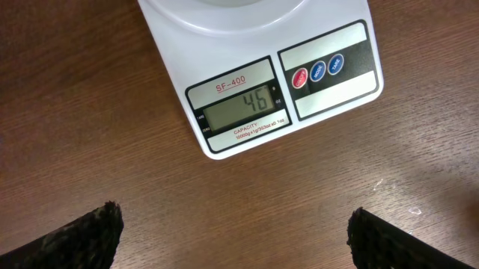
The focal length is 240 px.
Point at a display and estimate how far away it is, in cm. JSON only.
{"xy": [251, 104], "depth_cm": 18.6}
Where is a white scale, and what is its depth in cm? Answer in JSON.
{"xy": [272, 60], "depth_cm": 17.9}
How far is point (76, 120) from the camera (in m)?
0.203
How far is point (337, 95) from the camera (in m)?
0.189
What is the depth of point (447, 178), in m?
0.219
